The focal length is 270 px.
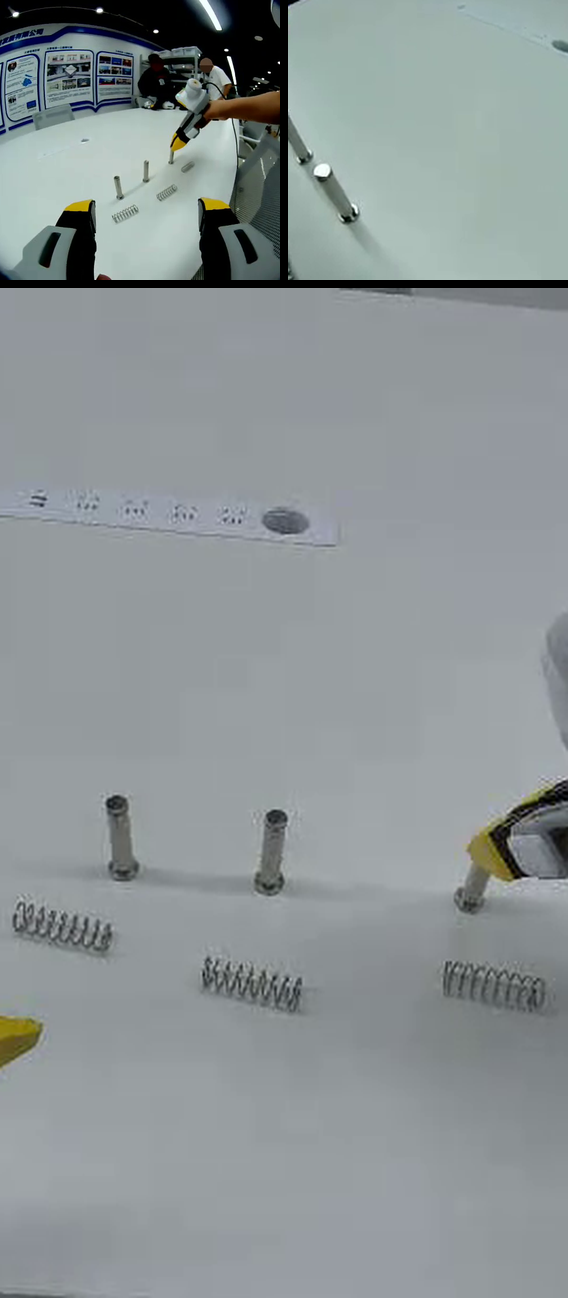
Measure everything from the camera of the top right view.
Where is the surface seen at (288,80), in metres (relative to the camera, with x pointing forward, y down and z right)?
(0.346, -0.089, -0.198)

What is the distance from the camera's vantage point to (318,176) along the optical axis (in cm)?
15.7

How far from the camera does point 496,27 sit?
41.6 cm

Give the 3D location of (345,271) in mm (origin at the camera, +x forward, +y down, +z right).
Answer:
(171, 90, -61)

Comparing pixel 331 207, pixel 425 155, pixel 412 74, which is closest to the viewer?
pixel 331 207

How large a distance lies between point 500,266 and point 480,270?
0.045 feet

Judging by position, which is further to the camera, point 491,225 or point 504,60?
point 504,60

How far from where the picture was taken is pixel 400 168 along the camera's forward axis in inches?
9.01

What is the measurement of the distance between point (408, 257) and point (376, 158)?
95 mm

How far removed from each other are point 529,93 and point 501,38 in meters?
0.143

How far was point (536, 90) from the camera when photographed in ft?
0.966

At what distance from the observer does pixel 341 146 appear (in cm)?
25.1

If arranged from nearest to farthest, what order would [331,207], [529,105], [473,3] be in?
[331,207] → [529,105] → [473,3]

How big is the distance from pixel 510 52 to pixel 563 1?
0.368m

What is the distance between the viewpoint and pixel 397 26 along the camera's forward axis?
0.430 meters

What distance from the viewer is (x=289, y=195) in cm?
21.7

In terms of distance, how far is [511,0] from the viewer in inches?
20.71

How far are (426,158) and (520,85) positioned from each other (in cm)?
15.0

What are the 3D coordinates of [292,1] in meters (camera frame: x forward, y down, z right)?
(1.947, -1.229, -1.194)

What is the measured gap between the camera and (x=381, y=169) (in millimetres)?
229

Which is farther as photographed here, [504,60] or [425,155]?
[504,60]

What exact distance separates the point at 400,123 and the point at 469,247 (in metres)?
0.138

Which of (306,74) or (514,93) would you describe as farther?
(306,74)
